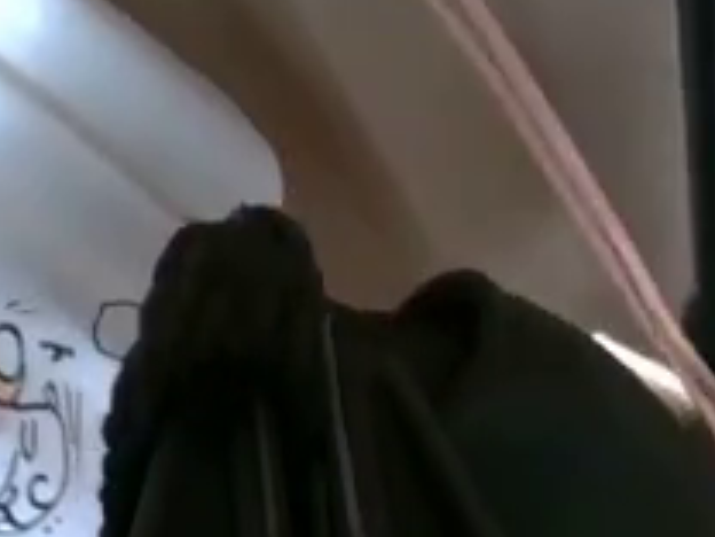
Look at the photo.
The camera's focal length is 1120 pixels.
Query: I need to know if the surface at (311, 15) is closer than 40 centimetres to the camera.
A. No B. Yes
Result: A
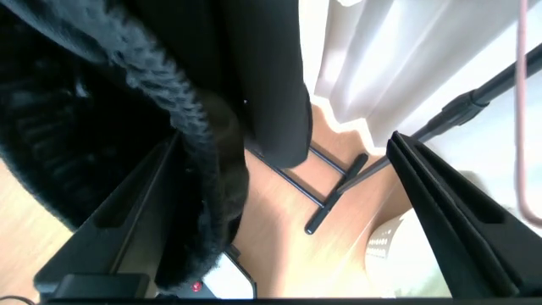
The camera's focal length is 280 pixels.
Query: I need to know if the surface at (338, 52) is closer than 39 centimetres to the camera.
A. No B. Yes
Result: A
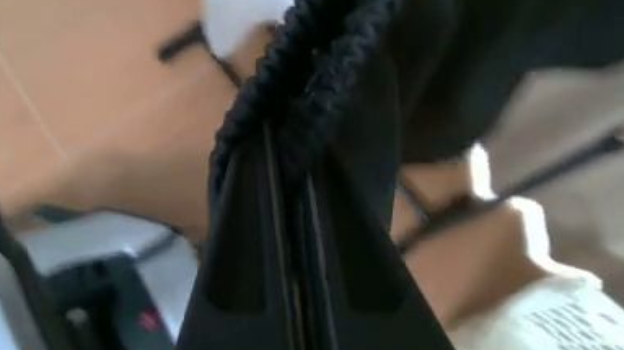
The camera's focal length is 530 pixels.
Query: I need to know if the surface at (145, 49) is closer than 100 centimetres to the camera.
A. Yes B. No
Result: B
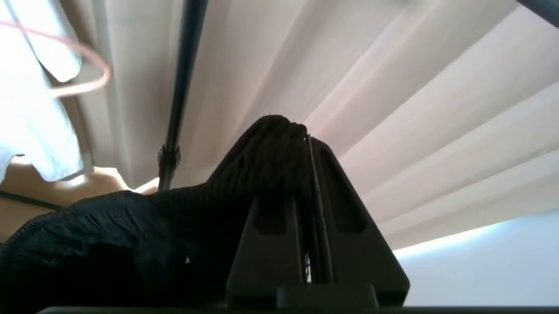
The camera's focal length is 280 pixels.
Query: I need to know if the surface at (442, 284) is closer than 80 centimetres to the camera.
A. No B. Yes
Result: A
